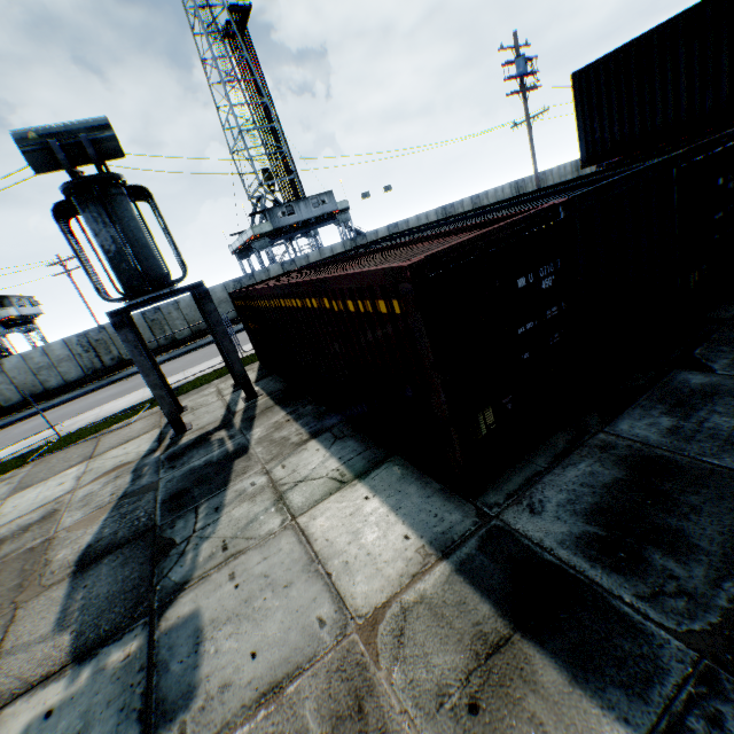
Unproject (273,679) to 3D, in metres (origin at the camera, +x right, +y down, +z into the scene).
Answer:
(-0.86, 2.89, 3.39)

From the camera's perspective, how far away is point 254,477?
683 centimetres

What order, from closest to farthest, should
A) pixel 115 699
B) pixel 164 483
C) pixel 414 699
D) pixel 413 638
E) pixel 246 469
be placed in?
1. pixel 414 699
2. pixel 413 638
3. pixel 115 699
4. pixel 246 469
5. pixel 164 483

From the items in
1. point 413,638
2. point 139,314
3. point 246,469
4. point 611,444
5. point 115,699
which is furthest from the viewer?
point 139,314

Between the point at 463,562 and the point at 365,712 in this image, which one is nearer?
the point at 365,712

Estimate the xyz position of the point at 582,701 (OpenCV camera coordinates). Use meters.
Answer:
(1.51, 2.35, 2.58)

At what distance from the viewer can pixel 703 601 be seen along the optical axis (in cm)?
289

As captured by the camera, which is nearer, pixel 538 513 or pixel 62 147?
pixel 538 513

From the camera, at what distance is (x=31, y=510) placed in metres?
8.72

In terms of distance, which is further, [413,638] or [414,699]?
[413,638]

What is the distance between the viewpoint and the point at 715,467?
12.9 feet

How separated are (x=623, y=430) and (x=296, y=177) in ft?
130

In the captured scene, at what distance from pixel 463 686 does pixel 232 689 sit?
215 centimetres

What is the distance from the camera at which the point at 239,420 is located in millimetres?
9812

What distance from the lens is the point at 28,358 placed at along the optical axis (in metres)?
23.9

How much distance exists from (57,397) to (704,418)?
3214cm

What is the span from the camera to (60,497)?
8.93 m

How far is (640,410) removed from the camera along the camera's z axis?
16.9 ft

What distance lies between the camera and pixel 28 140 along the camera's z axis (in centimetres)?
725

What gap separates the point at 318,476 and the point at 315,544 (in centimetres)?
149

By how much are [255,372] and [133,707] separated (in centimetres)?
1102

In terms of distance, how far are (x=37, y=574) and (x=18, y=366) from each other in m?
24.7

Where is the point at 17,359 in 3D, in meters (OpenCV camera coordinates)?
(-22.54, -0.48, 23.69)
